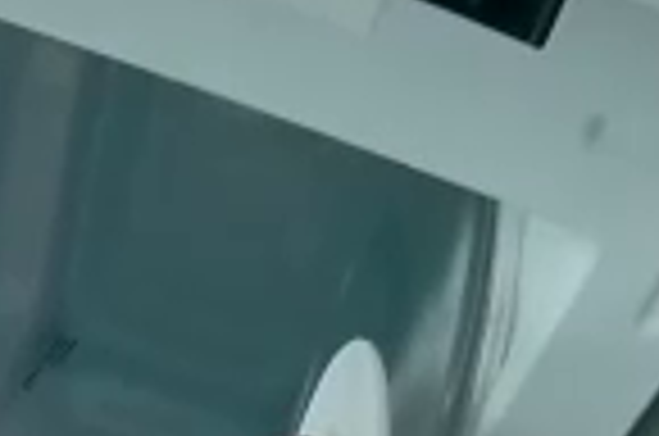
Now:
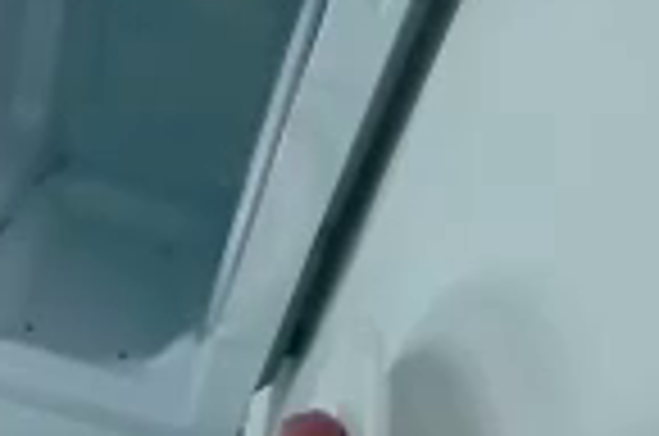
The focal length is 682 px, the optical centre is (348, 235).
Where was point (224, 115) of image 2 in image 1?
[275, 304]
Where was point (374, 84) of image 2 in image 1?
out of view
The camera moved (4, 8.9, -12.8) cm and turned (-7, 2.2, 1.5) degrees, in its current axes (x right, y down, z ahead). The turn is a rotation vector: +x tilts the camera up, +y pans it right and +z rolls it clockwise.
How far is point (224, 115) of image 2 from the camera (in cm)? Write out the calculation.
In image 1: (275, 304)
Lens distortion: small
Corrected for the turn = (275, 304) rotated by (7, -2.2, -1.5) degrees = (250, 223)
Parallax in y = 223 - 115 = 108 px
Pixels from centre = 223 - 235 = -12 px
Depth = (focal length · move down - pixels from centre · move ahead) / parallax = (682 · 8.9 - (-12) · (-12.8)) / 108 = (6069.8 - 153.6) / 108 = 5916.2 / 108 = 54.8 cm
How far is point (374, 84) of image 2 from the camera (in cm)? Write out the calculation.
In image 1: out of view, so can't triangulate
Depth ≈ 27.3 cm
